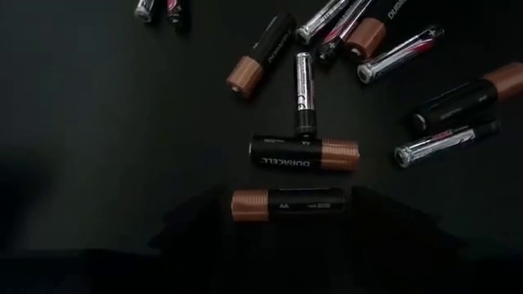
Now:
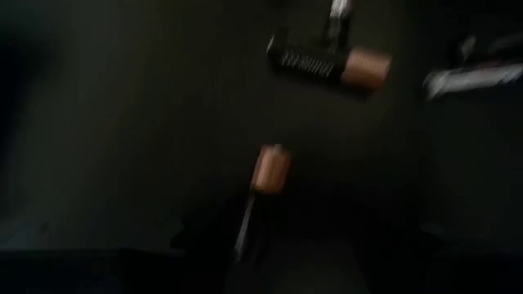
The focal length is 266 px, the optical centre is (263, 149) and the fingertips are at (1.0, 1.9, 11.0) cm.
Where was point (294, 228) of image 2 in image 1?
out of view
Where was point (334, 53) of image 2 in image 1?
[309, 146]
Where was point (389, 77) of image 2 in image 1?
[363, 155]
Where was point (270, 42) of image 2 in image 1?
[250, 147]
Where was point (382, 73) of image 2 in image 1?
[355, 155]
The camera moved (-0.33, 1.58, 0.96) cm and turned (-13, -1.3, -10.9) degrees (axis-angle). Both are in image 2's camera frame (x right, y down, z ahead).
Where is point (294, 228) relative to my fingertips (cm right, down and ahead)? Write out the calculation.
In image 1: out of view, so can't triangulate
Estimated depth ≈ 11.9 cm
Right of the camera = (x - centre x) × depth / focal length = (294 - 263) × 11.9 / 266 = 1.4 cm
Down from the camera = (y - centre y) × depth / focal length = (228 - 149) × 11.9 / 266 = 3.5 cm
From the fingertips = (right, down, depth) - fingertips = (1.4, 3.5, 11.9) - (1.0, 1.9, 11.0) = (0.4, 1.6, 0.9) cm
Would closing now pinch that exact spot? no
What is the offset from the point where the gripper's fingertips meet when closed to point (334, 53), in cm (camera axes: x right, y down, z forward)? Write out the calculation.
In image 1: (309, 146)
Lens distortion: small
Corrected for the turn = (309, 146) rotated by (13, 1.3, 10.9) degrees = (322, 94)
Disparity in y = 94 - 53 = 41 px
Pixels from centre = 94 - 149 = -55 px
Depth = (focal length × move down - pixels from centre × move ahead) / disparity = (266 × 1.58 - (-55) × 0.96) / 41 = (420.28 - (-52.8)) / 41 = 473.08 / 41 = 11.5 cm
Right of the camera = (x - centre x) × depth / focal length = (334 - 263) × 11.5 / 266 = 3.1 cm
Down from the camera = (y - centre y) × depth / focal length = (53 - 149) × 11.5 / 266 = -4.2 cm
From the fingertips = (right, down, depth) - fingertips = (3.1, -4.2, 11.5) - (1.0, 1.9, 11.0) = (2.1, -6.1, 0.5) cm
Would closing now pinch that exact spot? no
